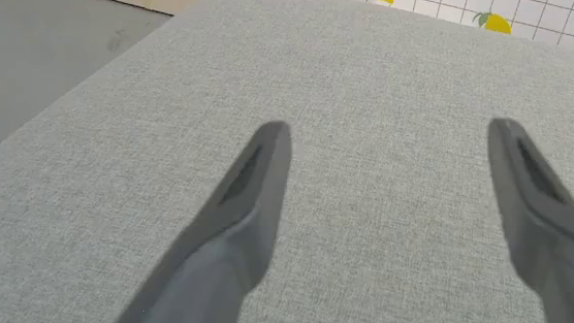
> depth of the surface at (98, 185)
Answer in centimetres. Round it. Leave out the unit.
29
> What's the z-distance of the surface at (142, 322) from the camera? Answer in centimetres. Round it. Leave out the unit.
7
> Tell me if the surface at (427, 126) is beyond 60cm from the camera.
No
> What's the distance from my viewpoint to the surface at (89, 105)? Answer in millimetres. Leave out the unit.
349
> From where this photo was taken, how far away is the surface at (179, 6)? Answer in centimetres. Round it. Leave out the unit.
114
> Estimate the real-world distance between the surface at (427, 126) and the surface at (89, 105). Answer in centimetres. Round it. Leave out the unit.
22
